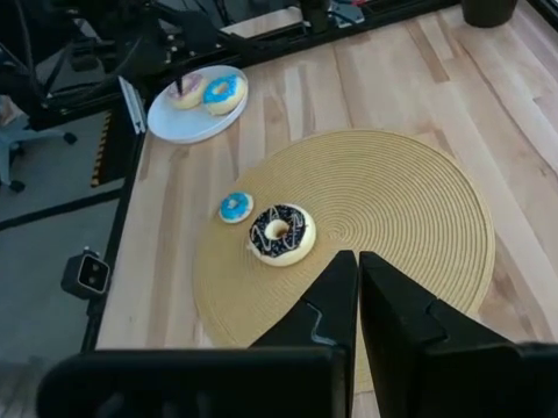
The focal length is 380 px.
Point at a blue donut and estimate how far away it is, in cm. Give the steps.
Pixel: (216, 96)
Edge pixels: (204, 93), (235, 86)
Span in the image = √((235 − 204)² + (93 − 86)²) = 32 px
True span ≈ 5.7 cm
Distance = focal length × true span / span in the image = 380 × 5.7 / 32 = 67.7 cm
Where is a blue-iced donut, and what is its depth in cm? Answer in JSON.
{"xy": [237, 204], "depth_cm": 52.0}
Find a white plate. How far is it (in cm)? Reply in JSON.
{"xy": [183, 127], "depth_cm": 66.2}
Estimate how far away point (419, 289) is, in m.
0.081
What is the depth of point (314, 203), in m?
0.505
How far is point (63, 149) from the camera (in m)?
2.256
